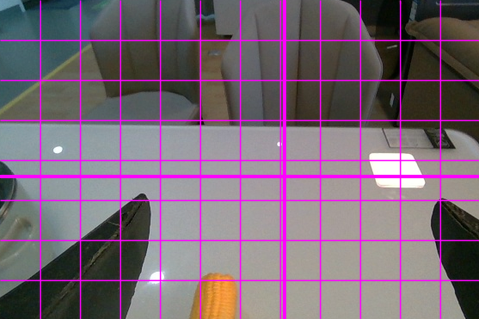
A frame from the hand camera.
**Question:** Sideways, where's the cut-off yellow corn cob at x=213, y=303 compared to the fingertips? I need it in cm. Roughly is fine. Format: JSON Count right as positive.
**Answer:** {"right_cm": -6}

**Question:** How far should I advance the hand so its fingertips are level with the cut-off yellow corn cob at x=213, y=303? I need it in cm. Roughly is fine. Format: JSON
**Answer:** {"estimate_cm": 15}

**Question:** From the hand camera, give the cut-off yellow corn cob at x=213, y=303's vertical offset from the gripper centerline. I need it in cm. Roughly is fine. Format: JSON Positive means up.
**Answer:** {"up_cm": -27}

